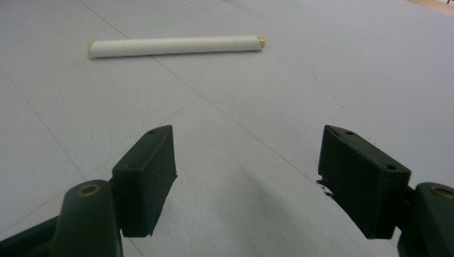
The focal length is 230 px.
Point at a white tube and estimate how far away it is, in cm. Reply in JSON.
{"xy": [130, 47], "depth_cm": 18.9}
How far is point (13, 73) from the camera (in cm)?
17.7
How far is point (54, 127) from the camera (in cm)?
15.1
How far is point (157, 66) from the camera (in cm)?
19.1
